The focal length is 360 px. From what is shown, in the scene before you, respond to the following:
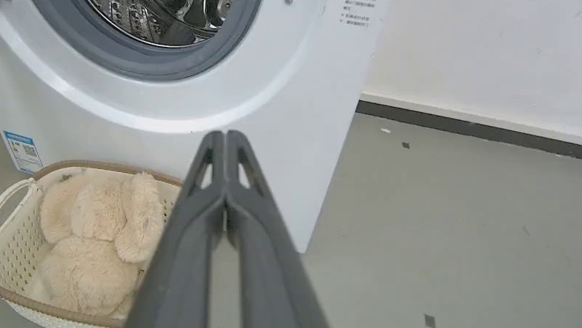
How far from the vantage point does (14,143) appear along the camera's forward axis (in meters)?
0.598

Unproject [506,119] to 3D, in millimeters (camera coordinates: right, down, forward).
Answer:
(525, -114, 989)

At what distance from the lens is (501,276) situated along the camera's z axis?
2.488 feet

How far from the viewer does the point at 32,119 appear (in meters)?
0.545

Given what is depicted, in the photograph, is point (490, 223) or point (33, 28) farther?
point (490, 223)

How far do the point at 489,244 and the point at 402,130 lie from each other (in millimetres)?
349

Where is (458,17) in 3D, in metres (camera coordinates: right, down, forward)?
(0.361, -0.320, 0.825)

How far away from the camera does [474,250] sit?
790 mm

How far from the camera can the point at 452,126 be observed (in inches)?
40.38

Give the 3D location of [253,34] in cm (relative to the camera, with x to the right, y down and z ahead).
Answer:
(-4.4, -15.4, 41.4)

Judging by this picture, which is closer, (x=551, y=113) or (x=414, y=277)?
(x=414, y=277)

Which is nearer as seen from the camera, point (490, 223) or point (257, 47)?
point (257, 47)

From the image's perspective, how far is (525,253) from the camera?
0.808 m

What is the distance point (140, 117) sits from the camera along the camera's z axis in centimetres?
52.0

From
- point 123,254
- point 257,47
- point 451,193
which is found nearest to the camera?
point 257,47

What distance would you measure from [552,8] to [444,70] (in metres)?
0.230

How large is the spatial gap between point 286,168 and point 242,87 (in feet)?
0.443

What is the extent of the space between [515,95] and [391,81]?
0.918 feet

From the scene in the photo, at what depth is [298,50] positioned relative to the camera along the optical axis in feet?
1.376

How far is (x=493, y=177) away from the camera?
3.149ft

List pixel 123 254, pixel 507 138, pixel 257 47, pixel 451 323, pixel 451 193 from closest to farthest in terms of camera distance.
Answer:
pixel 257 47, pixel 123 254, pixel 451 323, pixel 451 193, pixel 507 138

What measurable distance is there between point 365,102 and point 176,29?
528mm

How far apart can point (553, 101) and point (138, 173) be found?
3.124ft
